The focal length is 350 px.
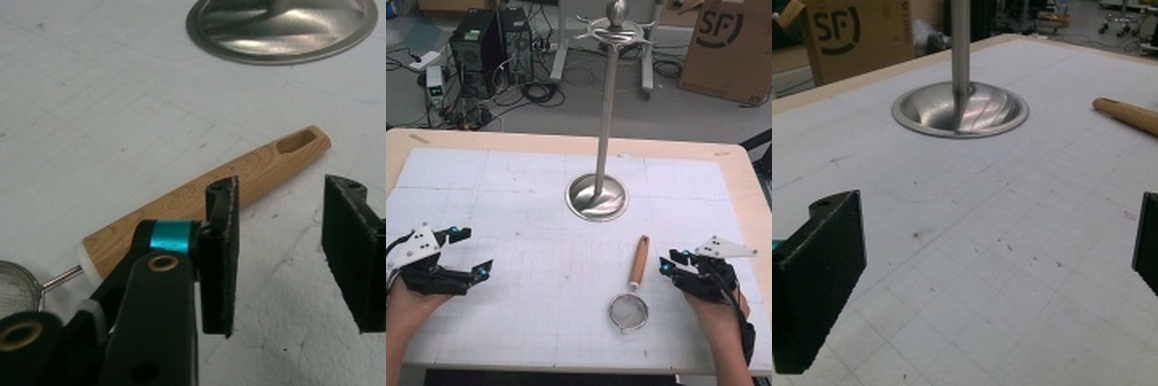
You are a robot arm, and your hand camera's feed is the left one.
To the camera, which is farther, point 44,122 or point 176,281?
point 44,122

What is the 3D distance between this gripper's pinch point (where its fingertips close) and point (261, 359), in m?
0.050

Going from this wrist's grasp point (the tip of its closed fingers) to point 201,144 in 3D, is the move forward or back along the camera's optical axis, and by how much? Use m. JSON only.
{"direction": "forward", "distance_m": 0.079}

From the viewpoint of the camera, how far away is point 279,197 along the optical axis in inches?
6.13

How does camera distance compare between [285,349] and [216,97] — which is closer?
[285,349]

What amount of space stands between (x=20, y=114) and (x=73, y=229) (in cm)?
11.0

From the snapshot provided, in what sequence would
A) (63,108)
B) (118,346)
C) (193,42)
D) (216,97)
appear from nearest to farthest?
(118,346) → (216,97) → (63,108) → (193,42)

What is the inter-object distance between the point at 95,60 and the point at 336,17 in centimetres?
17.7

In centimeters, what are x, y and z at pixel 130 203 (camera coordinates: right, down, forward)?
(-2.9, 0.5, 17.3)

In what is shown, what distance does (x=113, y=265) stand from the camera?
136 mm

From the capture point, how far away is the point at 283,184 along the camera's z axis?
16.0 centimetres

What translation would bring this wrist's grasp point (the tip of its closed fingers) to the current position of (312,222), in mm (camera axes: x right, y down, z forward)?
(25, 6, 34)

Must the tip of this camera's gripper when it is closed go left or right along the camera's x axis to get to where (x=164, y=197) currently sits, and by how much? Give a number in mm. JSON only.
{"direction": "left", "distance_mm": 37}

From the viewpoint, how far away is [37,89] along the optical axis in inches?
10.10

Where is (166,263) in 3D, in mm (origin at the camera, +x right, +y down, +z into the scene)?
(-5, 14, 71)

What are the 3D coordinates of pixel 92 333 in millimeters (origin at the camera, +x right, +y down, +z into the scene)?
(-17, 25, 64)

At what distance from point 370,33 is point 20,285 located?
0.257 m

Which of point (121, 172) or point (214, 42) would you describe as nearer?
point (121, 172)

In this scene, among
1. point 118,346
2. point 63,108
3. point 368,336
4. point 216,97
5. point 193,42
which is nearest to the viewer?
point 118,346

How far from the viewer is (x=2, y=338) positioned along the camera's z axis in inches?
2.19

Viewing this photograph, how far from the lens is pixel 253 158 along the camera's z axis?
157 millimetres

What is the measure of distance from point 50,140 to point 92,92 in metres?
0.047

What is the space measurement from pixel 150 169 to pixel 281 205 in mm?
71

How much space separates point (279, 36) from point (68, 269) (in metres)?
0.196

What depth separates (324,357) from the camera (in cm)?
11.0

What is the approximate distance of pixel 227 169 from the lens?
155mm

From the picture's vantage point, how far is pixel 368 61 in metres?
0.208
